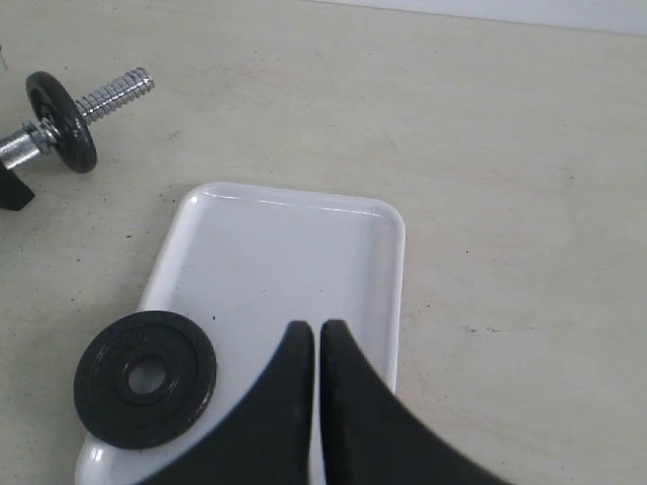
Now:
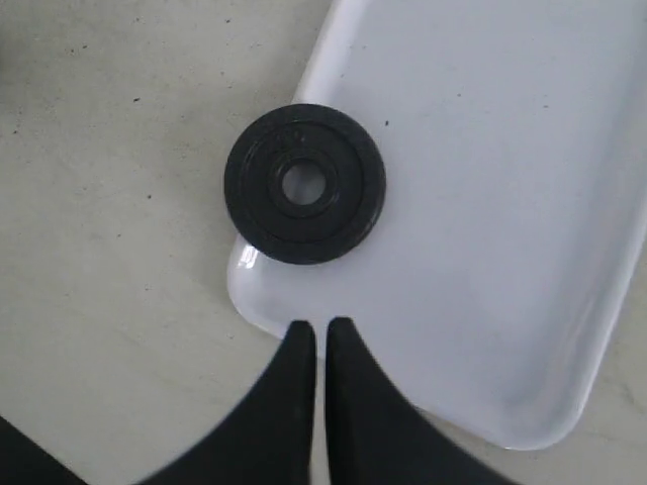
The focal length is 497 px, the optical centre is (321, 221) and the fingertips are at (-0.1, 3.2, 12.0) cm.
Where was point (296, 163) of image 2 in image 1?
[140, 359]
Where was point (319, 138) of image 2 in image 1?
[159, 336]
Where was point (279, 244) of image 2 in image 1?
[126, 432]
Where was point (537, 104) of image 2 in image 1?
[316, 289]
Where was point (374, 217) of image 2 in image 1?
[209, 391]
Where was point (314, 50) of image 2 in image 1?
[153, 272]
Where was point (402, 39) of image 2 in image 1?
[219, 258]
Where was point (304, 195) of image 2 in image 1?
[148, 385]
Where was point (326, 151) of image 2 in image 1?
[165, 344]
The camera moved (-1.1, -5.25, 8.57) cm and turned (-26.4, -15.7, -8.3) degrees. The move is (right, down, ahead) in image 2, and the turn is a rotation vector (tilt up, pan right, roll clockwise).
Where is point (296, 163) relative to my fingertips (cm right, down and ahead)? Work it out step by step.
In image 1: (140, 359)
Lens distortion: small
Without the rotation = (140, 359) rotated by (26.4, 15.7, 8.3) degrees = (286, 107)
Parallax in y = 107 - 163 = -56 px
Pixels from centre = 107 - 221 = -114 px
Depth = (focal length * move down - pixels from centre * move ahead) / parallax = (497 * (-5.25) - (-114) * 8.57) / (-56) = (-2609.25 - (-976.98)) / (-56) = -1632.27 / (-56) = 29.1 cm
Right of the camera = (x - centre x) * depth / focal length = (296 - 321) * 29.1 / 497 = -1.5 cm
Down from the camera = (y - centre y) * depth / focal length = (163 - 221) * 29.1 / 497 = -3.4 cm
Offset = (right, down, depth) - fingertips = (-1.5, -3.4, 29.1) - (-0.1, 3.2, 12.0) = (-1.4, -6.6, 17.1) cm
Between the fingers? no
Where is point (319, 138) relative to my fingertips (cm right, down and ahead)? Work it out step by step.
In image 1: (159, 336)
Lens distortion: small
Without the rotation = (159, 336) rotated by (26.4, 15.7, 8.3) degrees = (304, 88)
Parallax in y = 88 - 138 = -50 px
Pixels from centre = 88 - 221 = -133 px
Depth = (focal length * move down - pixels from centre * move ahead) / parallax = (497 * (-5.25) - (-133) * 8.57) / (-50) = (-2609.25 - (-1139.81)) / (-50) = -1469.44 / (-50) = 29.4 cm
Right of the camera = (x - centre x) * depth / focal length = (319 - 321) * 29.4 / 497 = -0.1 cm
Down from the camera = (y - centre y) * depth / focal length = (138 - 221) * 29.4 / 497 = -4.9 cm
Offset = (right, down, depth) - fingertips = (-0.1, -4.9, 29.4) - (-0.1, 3.2, 12.0) = (0.0, -8.1, 17.4) cm
Between the fingers? no
